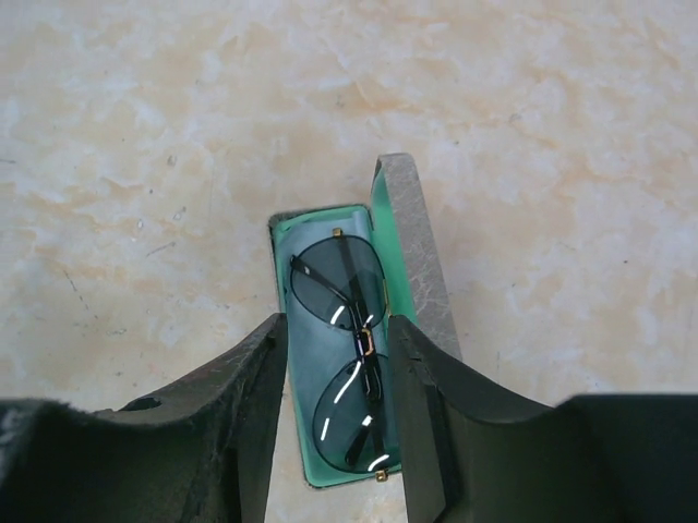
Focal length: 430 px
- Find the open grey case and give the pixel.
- (x=412, y=233)
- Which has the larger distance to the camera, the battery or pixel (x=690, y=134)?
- not in this picture
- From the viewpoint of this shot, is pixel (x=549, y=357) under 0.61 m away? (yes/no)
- yes
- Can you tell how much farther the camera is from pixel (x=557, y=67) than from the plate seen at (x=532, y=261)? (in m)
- no plate in view
